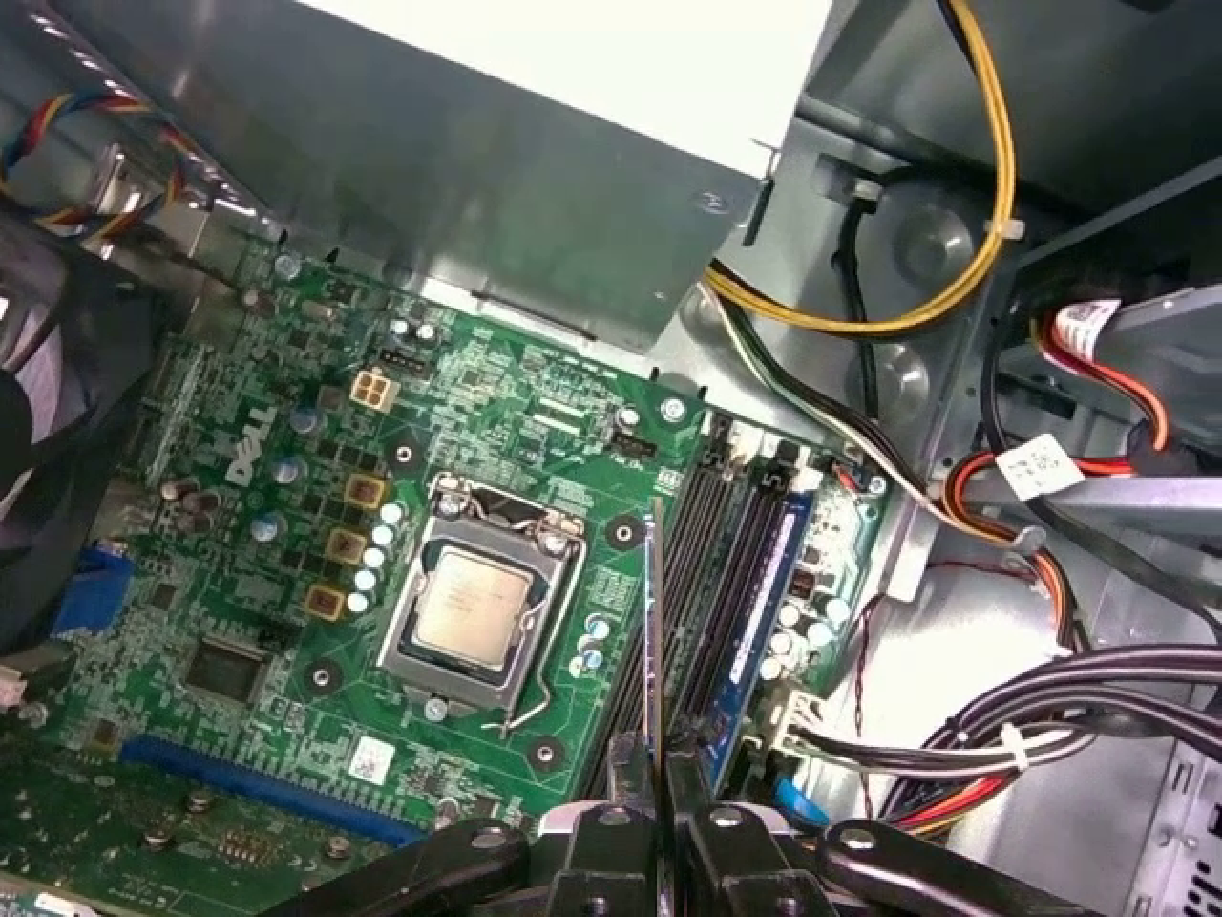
width of the square silver processor at [472, 602]:
3 cm.
